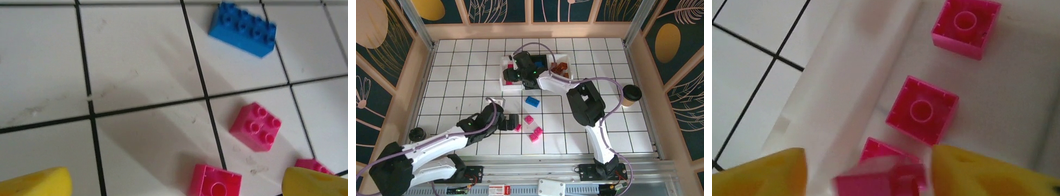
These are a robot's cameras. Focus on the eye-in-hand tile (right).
For the fingers to point straight at the white rectangular plastic tray at 869,28, how much horizontal and vertical travel is needed?
A) 2 mm right, then 20 mm down
B) 2 mm right, then 20 mm up
B
how far ahead of the gripper tips is the white rectangular plastic tray at 869,28 along its axis
A) 156 mm
B) 35 mm
C) 74 mm
C
